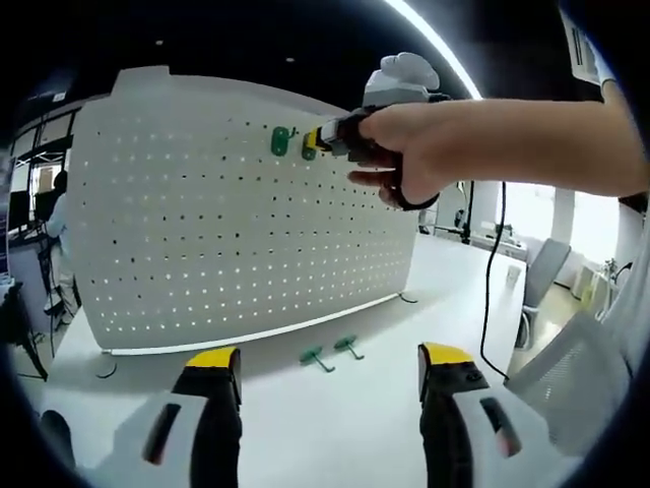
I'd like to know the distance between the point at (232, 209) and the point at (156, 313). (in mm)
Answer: 190 mm
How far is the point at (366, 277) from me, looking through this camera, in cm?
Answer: 46.1 cm
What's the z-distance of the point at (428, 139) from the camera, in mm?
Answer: 120 mm
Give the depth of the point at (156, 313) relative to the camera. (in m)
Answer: 0.225 m
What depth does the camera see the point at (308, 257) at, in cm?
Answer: 35.8 cm
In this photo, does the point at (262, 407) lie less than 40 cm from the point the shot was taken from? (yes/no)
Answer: yes
